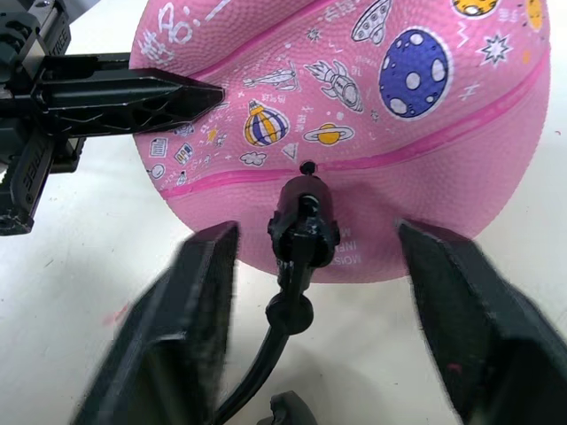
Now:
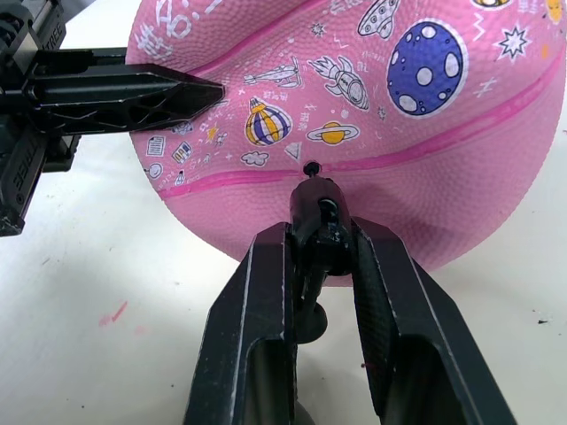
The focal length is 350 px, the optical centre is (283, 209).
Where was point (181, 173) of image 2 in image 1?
[182, 173]
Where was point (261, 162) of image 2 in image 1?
[259, 162]
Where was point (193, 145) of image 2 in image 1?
[194, 146]
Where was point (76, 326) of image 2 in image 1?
[79, 325]
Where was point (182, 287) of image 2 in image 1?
hidden
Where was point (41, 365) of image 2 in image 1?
[45, 363]
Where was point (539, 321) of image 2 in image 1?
hidden
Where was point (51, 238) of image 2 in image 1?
[55, 240]
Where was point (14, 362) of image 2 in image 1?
[19, 361]
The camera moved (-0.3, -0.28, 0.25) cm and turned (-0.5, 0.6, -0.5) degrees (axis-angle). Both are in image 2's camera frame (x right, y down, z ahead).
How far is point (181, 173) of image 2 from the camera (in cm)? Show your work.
Same point in image 1: (182, 173)
Lens distortion: small
Without the rotation = (182, 173) rotated by (0.5, -0.6, 0.5) degrees = (178, 169)
Shift in y = 169 − 173 = -4 px, too small to triangulate
Depth by eye ≈ 15.3 cm
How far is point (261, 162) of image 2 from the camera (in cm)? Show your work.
Same point in image 1: (259, 162)
Lens distortion: small
Without the rotation = (259, 162) rotated by (0.5, -0.6, 0.5) degrees = (256, 159)
Shift in x = 256 − 261 = -5 px, too small to triangulate
Depth by eye ≈ 13.7 cm
